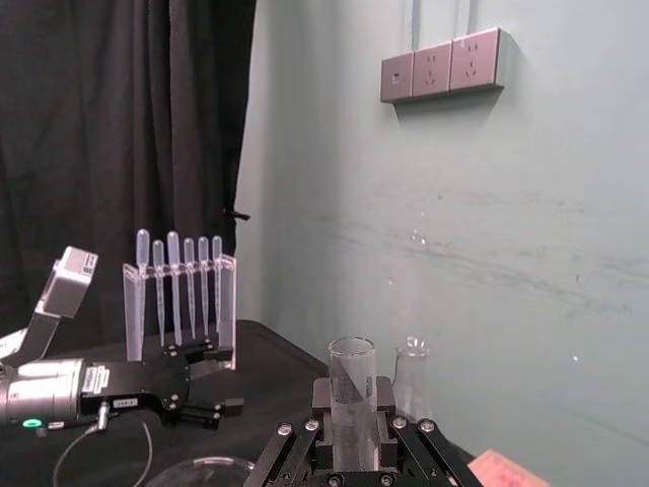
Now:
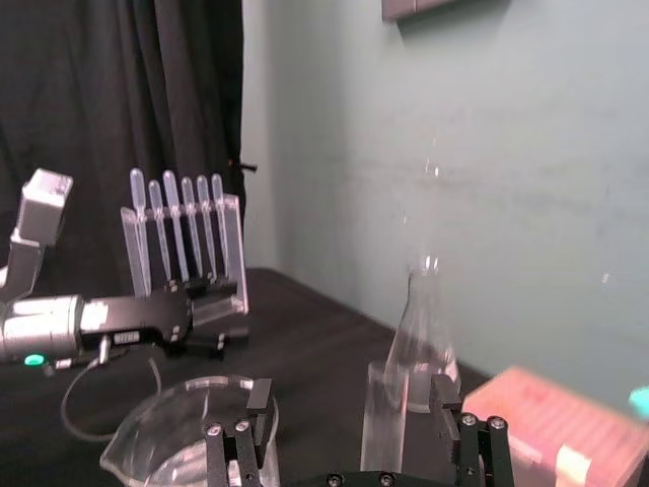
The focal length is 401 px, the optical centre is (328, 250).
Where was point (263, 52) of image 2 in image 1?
[265, 110]
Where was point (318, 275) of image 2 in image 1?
[301, 327]
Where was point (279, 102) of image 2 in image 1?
[276, 158]
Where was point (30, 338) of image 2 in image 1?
[33, 401]
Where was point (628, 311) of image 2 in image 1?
[595, 393]
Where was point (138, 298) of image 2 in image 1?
[137, 361]
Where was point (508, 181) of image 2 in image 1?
[489, 258]
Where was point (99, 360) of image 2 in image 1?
[98, 426]
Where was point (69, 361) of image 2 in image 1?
[62, 423]
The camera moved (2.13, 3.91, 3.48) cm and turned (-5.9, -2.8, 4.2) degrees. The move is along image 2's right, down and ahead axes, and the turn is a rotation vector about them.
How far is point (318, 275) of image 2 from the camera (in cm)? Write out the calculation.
Same point in image 1: (301, 327)
Lens distortion: small
With the camera's turn undone = (301, 327) rotated by (5.9, 2.8, -4.2) degrees = (325, 286)
Shift in y = 286 - 275 = 11 px
Pixels from centre = 286 - 250 = 36 px
Depth = (focal length × move down - pixels from centre × move ahead) / shift = (401 × 3.91 - 36 × 3.48) / 11 = (1567.91 - 125.28) / 11 = 1442.63 / 11 = 131.1 cm
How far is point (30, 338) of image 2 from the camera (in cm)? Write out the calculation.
Same point in image 1: (33, 401)
Lens distortion: small
With the camera's turn undone = (33, 401) rotated by (5.9, 2.8, -4.2) degrees = (81, 370)
Shift in x = 81 - 30 = 51 px
Pixels from centre = 81 - 328 = -247 px
Depth = (focal length × move right - pixels from centre × move ahead) / shift = (401 × 2.13 - (-247) × 3.48) / 51 = (854.13 - (-859.56)) / 51 = 1713.69 / 51 = 33.6 cm
